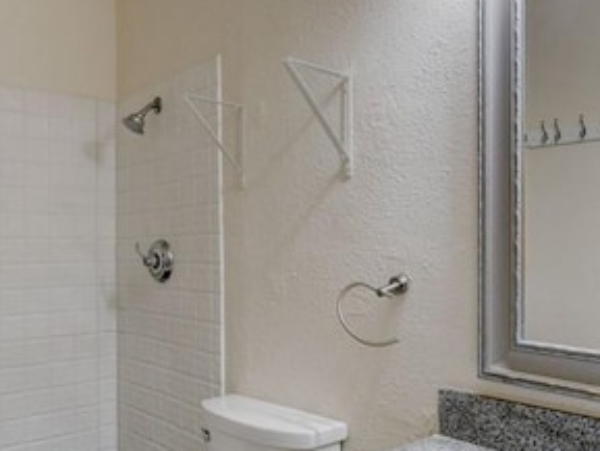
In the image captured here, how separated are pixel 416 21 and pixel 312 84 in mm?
318

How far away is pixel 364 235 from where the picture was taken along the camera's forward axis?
4.75 ft

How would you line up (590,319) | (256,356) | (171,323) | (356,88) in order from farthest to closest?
(171,323), (256,356), (356,88), (590,319)

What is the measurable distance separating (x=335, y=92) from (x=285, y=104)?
0.65 feet

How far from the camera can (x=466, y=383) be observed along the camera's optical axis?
1.24m

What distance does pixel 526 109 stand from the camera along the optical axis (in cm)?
118

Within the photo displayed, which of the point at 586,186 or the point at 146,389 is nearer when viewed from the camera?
the point at 586,186

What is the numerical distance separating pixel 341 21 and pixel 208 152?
2.06 ft

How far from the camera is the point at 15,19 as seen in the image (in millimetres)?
2235

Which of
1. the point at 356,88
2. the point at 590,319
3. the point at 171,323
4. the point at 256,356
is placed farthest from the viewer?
the point at 171,323

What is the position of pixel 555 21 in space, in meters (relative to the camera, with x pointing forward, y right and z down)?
(1.17, 0.45, -0.36)

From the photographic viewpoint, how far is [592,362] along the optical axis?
1068mm

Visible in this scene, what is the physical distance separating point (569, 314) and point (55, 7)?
2120mm

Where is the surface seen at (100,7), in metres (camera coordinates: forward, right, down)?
(2.46, -0.81, -0.88)

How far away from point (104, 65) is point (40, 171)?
53 cm

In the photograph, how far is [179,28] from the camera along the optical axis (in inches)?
83.4

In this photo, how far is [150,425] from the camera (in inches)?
85.7

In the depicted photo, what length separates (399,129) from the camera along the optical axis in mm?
1388

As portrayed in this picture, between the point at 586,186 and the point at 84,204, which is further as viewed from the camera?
the point at 84,204

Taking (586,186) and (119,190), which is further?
(119,190)

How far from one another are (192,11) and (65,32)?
2.06 ft

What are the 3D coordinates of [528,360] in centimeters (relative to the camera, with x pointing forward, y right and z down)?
(114, 41, 25)

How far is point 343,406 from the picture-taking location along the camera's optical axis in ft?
4.87
